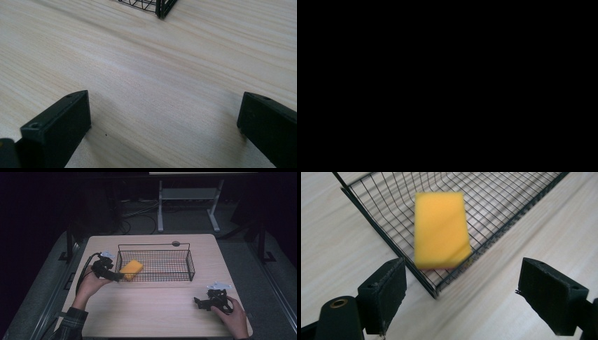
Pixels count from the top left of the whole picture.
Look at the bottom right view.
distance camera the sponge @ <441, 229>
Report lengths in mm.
194mm

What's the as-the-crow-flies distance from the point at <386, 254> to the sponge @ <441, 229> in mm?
88mm

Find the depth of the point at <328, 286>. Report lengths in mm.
198mm

